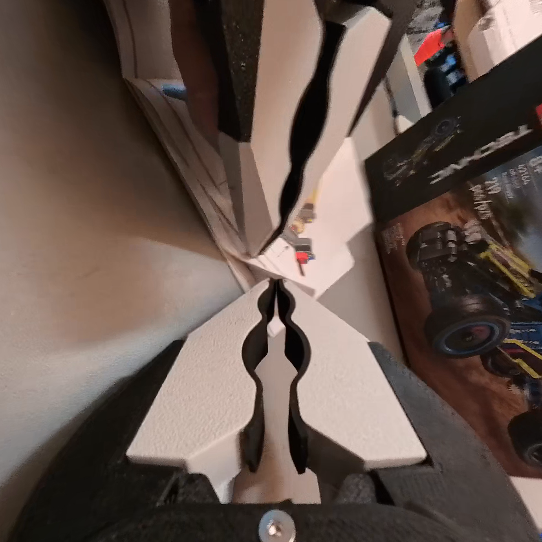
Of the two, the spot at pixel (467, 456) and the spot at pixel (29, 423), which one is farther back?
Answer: the spot at pixel (29, 423)
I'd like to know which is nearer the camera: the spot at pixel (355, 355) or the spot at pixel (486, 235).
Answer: the spot at pixel (355, 355)
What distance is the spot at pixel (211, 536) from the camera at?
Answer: about 1.7 inches
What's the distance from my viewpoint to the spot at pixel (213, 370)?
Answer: about 3.2 inches
